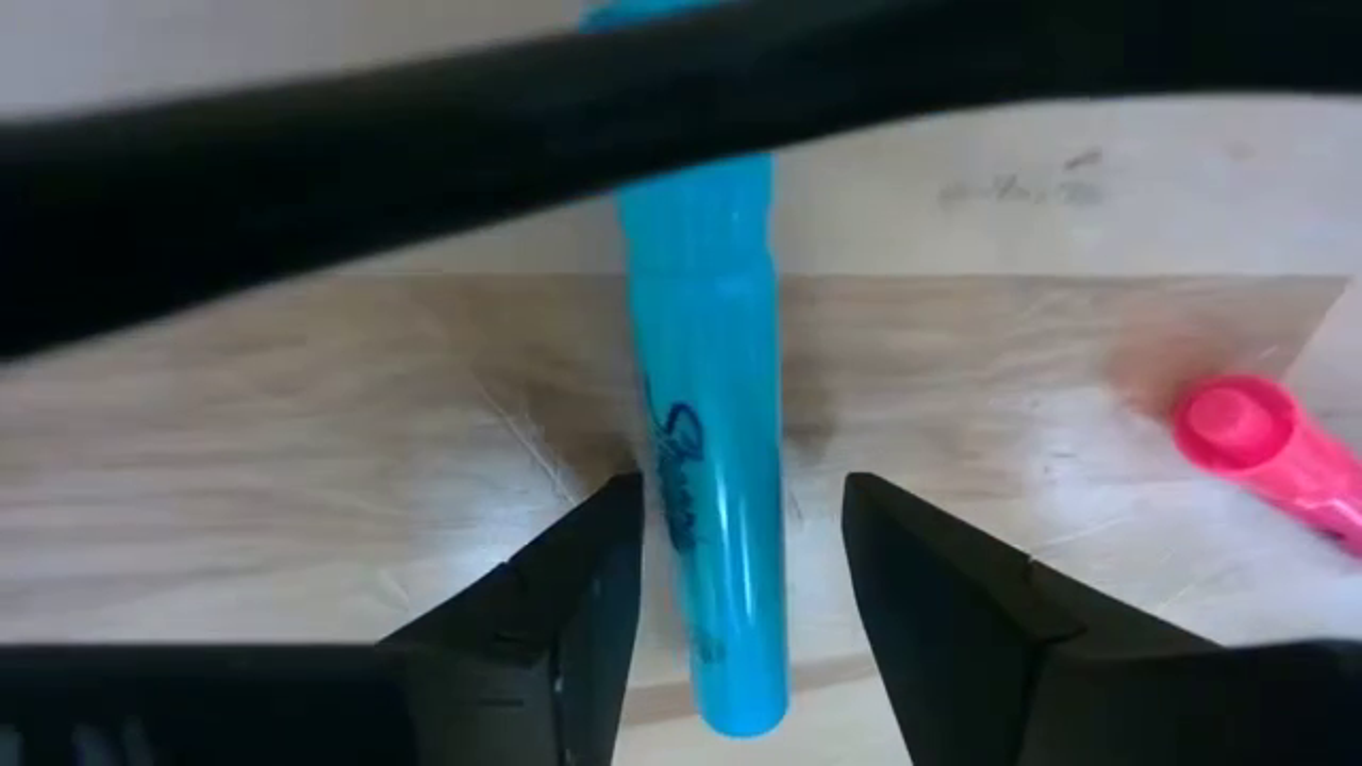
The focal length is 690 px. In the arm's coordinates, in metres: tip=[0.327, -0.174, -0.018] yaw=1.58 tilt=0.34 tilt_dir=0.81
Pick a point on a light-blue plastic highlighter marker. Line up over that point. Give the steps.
Light-blue plastic highlighter marker: pixel (713, 530)
Where the gripper would land: (749, 509)
Gap right in the image ≈ -0.009 m
Gap up in the image ≈ 0.007 m, after correcting for the viewing angle (in raw pixels, the point is below the landing spot)
Image right, in the arm's axes = (cos(yaw), sin(yaw)) = (cos(1.58), sin(1.58)) = (-0.009, 1.000)
Image up, in the arm's axes = (-sin(yaw), cos(yaw)) = (-1.000, -0.009)
Move = gap right × image right + gap up × image up = -0.009 × (-0.009, 1.000) + 0.007 × (-1.000, -0.009) = (-0.007, -0.009) m
Goal = tip + move = (0.327, -0.174) + (-0.007, -0.009) = (0.320, -0.183) m
Distance to move = √((-0.007)² + (-0.009)²) = 0.011 m
Lined up before moving (within 0.02 m)? 0.011 < 0.02, so yes
